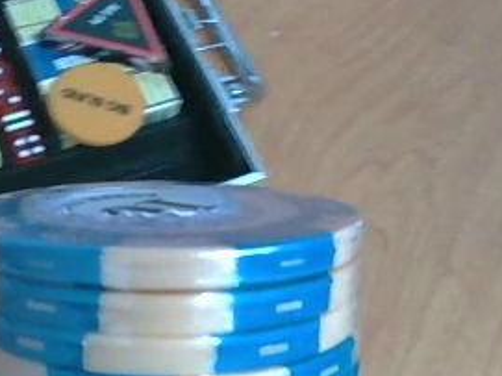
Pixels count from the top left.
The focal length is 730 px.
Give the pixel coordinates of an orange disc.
[87, 106]
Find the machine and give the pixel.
I don't see the machine anywhere in the frame.
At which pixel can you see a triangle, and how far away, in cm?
[106, 19], 38 centimeters
